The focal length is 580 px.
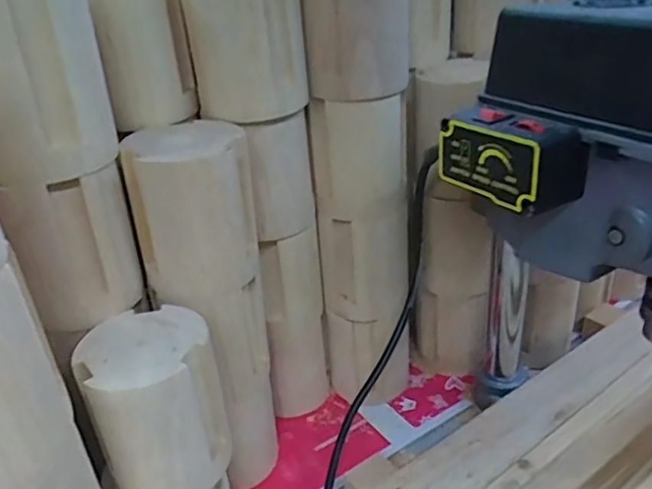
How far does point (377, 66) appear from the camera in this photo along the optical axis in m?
0.407

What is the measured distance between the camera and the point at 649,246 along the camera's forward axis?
34.2 cm

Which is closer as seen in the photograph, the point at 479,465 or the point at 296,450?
the point at 479,465

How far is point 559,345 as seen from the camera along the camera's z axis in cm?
57.7

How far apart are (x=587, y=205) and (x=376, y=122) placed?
15.6 cm

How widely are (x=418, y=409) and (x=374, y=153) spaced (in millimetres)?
251

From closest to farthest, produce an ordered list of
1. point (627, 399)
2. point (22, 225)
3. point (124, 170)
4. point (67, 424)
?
point (67, 424) → point (22, 225) → point (124, 170) → point (627, 399)

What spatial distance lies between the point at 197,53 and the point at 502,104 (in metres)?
0.204

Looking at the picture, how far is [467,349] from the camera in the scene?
562 mm

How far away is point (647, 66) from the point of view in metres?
0.301

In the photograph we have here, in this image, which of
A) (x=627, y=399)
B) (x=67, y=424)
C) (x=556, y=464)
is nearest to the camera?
(x=67, y=424)

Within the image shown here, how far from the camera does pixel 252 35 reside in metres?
0.365

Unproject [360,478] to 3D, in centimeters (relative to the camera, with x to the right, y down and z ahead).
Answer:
(2.7, 18.2, 44.6)

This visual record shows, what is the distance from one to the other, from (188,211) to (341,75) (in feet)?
0.491

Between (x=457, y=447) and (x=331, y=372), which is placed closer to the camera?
(x=457, y=447)

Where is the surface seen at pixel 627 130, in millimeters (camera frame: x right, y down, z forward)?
(156, -59, 298)

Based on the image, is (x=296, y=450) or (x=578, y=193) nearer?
(x=578, y=193)

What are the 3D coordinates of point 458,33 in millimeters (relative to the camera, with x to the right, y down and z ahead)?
(110, -177, 481)

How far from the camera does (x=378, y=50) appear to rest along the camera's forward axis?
0.402 meters

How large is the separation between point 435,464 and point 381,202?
0.691 ft

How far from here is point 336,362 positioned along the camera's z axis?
0.538m

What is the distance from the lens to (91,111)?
1.070ft

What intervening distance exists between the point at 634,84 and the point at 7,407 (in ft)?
1.170
